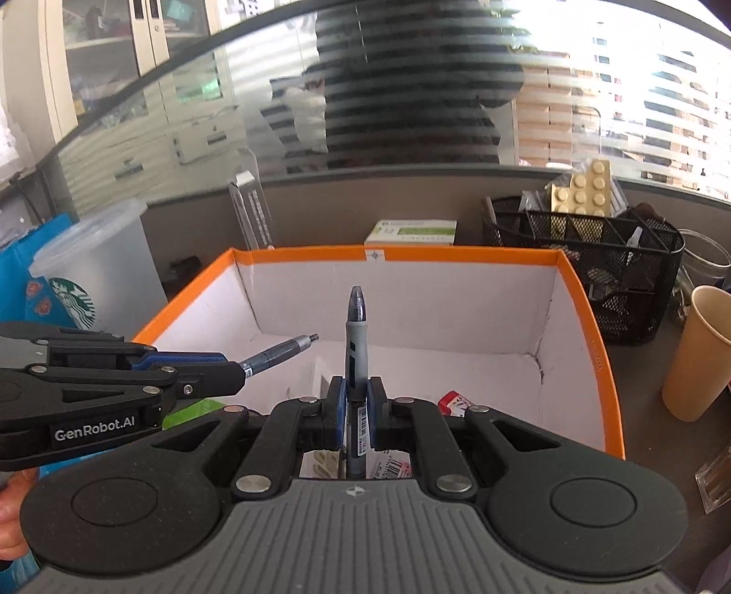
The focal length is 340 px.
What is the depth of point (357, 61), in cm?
29.9
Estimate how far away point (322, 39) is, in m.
0.291
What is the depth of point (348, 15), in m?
0.266
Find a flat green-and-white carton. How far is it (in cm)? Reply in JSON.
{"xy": [411, 230], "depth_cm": 36.1}
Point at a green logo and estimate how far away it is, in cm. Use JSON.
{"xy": [74, 302], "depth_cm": 27.2}
